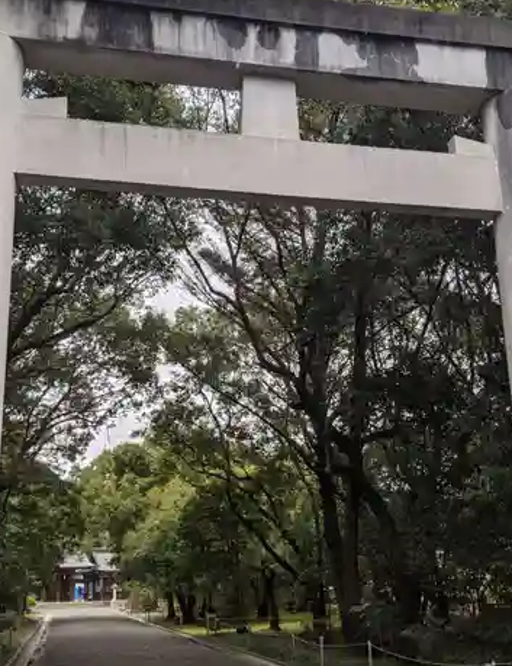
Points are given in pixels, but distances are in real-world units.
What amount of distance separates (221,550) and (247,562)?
1266mm

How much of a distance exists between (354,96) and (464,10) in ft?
14.6

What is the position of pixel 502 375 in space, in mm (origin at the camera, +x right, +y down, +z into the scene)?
(3379, 577, 11710)

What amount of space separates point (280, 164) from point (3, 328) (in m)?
2.65

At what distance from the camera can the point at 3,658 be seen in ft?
60.5

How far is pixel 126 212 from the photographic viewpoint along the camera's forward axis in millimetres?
12402

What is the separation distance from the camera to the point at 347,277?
42.2 ft

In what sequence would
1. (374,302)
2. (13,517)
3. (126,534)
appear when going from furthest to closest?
(126,534) → (13,517) → (374,302)

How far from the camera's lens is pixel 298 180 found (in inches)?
282

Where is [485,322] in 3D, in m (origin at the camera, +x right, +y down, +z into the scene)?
(3.39, -0.15, 12.65)

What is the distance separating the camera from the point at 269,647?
20358mm

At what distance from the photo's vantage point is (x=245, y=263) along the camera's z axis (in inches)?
692

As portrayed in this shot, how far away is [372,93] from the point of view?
7785 millimetres

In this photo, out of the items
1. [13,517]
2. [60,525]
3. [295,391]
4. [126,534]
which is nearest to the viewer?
[295,391]

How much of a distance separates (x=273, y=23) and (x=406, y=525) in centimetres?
958

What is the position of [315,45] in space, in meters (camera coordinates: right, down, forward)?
(0.52, -2.53, 7.51)

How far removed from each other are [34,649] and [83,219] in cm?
1552

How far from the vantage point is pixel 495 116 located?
7.81 metres

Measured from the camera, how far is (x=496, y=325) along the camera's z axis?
40.8ft

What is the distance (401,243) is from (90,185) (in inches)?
235

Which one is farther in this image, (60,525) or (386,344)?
(60,525)

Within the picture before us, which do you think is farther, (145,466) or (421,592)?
(145,466)
